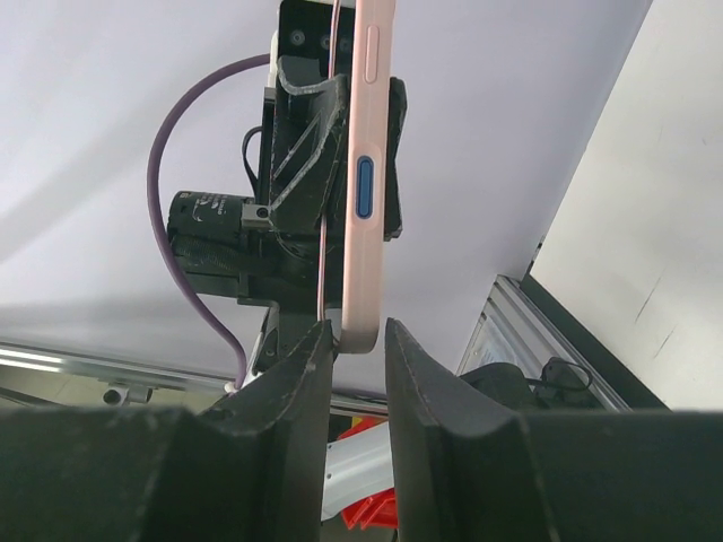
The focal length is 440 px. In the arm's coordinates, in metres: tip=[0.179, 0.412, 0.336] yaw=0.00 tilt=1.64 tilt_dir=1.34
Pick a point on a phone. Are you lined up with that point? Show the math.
Phone: pixel (363, 290)
Where the gripper would land if lowered straight down: right of the picture
Offset right in the picture ≈ 0.021 m, ignoring height (the point only appears left of the landing spot because of the viewpoint)
Offset up in the picture ≈ -0.005 m
Picture right, in the arm's axes = (cos(yaw), sin(yaw)) = (cos(0.00), sin(0.00)) = (1.000, 0.000)
Picture up, in the arm's axes = (-sin(yaw), cos(yaw)) = (0.000, 1.000)
Move = offset right · picture right + offset up · picture up = 0.021 · (1.000, 0.000) + (-0.005) · (0.000, 1.000) = (0.021, -0.005) m
Target = tip + move = (0.179, 0.412) + (0.021, -0.005) = (0.200, 0.407) m
Length of the move = √(0.021² + (-0.005)²) = 0.022 m
Lined up (within 0.02 m)? 0.022 ≥ 0.02, so no
